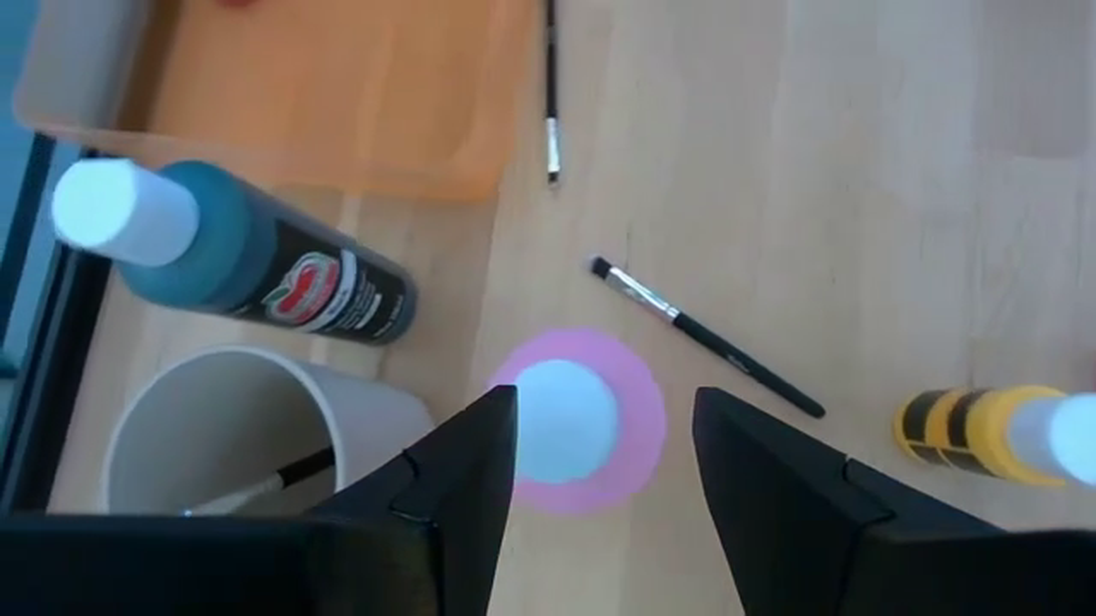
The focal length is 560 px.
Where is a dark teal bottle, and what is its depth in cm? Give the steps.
Pixel: (218, 254)
Opposite edges: (223, 313), (247, 183)
Size in pixels = √((247 − 223)² + (313 − 183)²) = 132 px
True size ≈ 4.4 cm
Distance = focal length × true size ÷ size in pixels = 560 × 4.4 ÷ 132 = 18.7 cm
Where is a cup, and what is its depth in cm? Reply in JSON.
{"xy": [242, 409], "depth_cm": 21.1}
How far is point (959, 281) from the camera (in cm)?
26.2
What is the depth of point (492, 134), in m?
0.279
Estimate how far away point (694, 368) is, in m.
0.275
